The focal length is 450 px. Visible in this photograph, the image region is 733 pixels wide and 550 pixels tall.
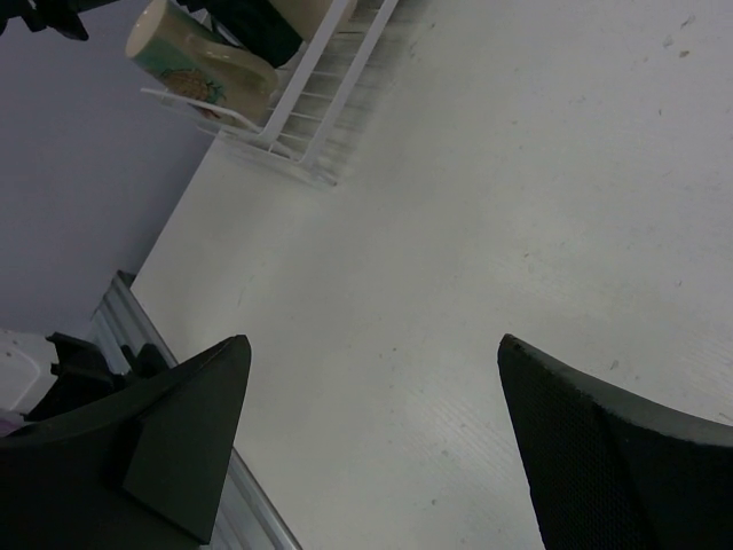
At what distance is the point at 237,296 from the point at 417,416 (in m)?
0.28

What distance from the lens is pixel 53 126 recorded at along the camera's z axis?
1.921 ft

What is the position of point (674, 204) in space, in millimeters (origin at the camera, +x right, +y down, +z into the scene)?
(199, -52, 297)

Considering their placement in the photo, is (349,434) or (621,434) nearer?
(621,434)

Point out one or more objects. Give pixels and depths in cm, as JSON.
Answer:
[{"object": "cream mug", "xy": [195, 57], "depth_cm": 47.2}]

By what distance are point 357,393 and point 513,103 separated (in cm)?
29.0

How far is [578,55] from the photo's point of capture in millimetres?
371

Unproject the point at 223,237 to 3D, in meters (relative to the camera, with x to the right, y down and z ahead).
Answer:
(-0.201, -0.059, 0.595)

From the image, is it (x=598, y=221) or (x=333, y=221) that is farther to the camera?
(x=333, y=221)

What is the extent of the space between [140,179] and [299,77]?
398 mm

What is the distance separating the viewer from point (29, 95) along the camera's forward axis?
0.56m

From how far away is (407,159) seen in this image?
44.7 centimetres

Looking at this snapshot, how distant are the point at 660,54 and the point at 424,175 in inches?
8.04

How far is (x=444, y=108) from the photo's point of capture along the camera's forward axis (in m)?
0.44

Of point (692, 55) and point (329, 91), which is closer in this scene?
point (692, 55)

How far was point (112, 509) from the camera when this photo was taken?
0.238 feet

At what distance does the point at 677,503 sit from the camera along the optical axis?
6.0cm

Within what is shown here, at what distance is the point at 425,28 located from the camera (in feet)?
1.61
